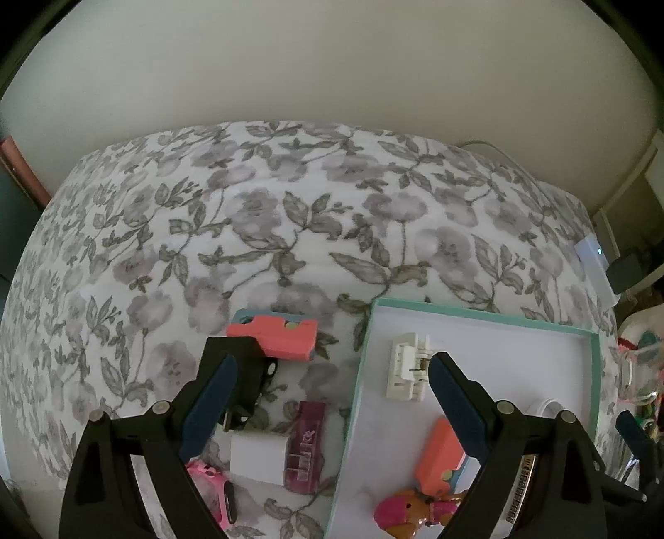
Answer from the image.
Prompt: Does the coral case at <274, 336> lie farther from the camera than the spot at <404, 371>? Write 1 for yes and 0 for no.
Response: 1

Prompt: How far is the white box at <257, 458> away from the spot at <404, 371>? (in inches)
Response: 4.9 in

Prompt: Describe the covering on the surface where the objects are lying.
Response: White fabric with a grey floral print

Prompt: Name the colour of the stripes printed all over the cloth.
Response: The cloth has flowers and leaves, not stripes.

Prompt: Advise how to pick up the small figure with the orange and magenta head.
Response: Grip it gently around its body and lift it slowly so it doesn't slip or get squashed.

